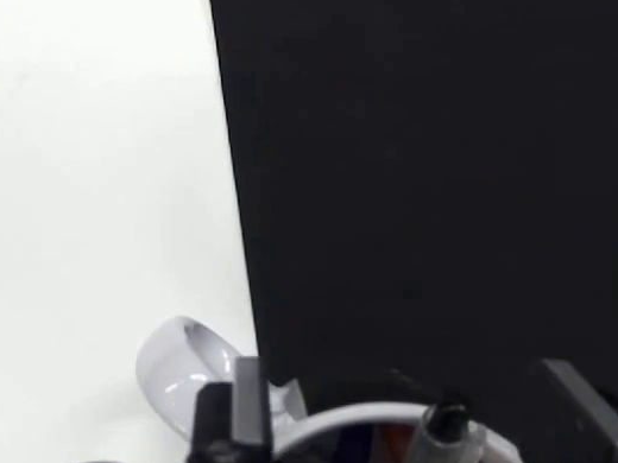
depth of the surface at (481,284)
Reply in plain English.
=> Roughly 0.278 m.
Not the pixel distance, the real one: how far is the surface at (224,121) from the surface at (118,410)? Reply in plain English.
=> approx 0.106 m
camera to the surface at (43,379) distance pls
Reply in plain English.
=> It's 0.273 m away.
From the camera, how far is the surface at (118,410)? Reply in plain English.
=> It's 0.273 m away.
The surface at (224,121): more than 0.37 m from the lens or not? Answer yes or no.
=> No.
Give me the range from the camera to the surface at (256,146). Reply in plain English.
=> Approximately 0.279 m.
